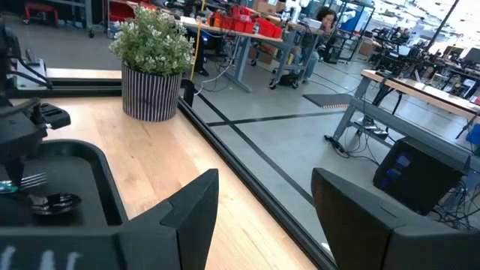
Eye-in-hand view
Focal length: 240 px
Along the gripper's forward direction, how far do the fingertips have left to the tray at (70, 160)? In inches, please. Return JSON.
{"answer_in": 11}

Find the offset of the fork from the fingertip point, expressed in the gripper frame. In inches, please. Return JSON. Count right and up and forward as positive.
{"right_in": -12, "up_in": -5, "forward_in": 8}

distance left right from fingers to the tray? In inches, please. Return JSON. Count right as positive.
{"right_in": -12}

